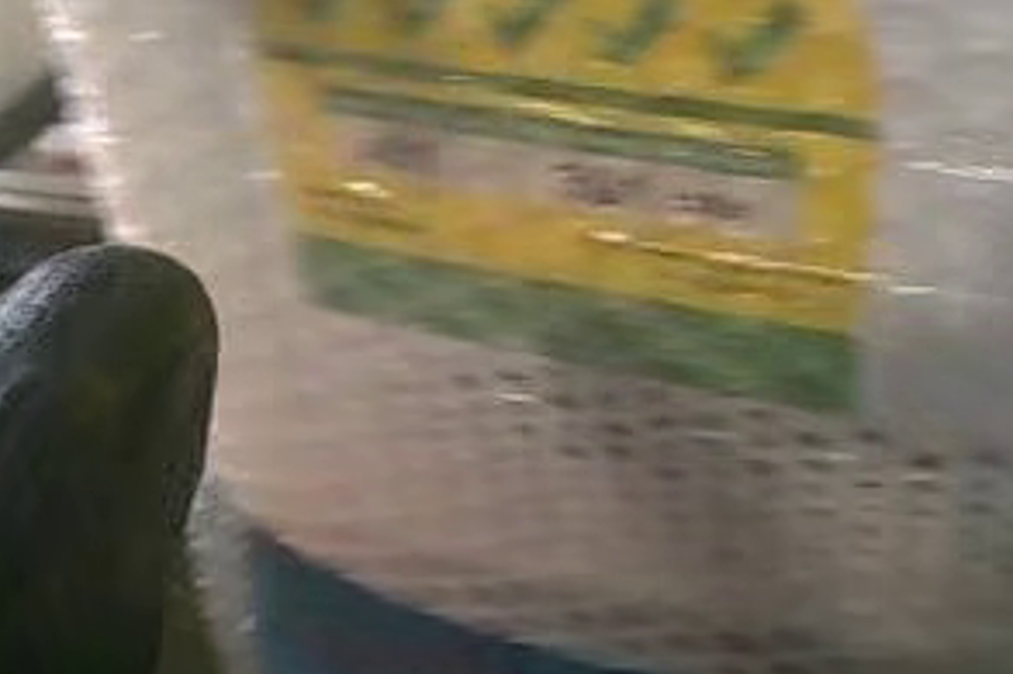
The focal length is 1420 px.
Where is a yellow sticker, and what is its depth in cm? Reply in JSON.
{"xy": [572, 81], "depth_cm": 16.5}
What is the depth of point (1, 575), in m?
0.07
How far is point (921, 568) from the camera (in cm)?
19.8
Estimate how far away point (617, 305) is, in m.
0.18
